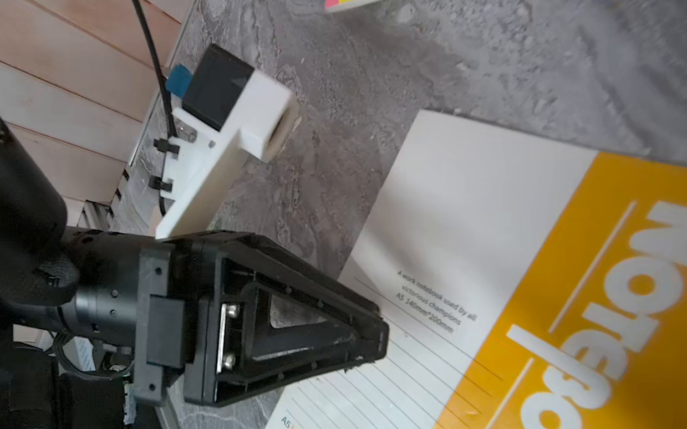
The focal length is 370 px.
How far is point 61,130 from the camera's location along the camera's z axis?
1.436ft

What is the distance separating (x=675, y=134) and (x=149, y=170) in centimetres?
41.1

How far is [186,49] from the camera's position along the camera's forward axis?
0.400 metres

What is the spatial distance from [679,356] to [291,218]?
0.621 feet

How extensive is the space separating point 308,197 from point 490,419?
154mm

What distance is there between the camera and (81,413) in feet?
0.849

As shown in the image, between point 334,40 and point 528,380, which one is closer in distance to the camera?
point 528,380

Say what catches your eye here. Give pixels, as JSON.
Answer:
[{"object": "orange band printed NOTEBOOK", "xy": [498, 285]}]

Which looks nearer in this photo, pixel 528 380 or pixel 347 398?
pixel 528 380

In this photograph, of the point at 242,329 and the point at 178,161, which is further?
the point at 178,161

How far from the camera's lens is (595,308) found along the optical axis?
0.532 feet

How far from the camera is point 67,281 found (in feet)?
0.458

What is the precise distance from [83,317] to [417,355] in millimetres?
163

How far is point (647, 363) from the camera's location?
151 millimetres

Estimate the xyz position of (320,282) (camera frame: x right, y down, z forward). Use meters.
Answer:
(-0.012, 0.029, 0.168)

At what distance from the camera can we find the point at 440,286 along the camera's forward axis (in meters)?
0.194

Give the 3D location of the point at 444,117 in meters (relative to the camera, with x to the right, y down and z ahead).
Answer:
(0.049, -0.045, 0.214)

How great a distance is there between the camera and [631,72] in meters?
0.176
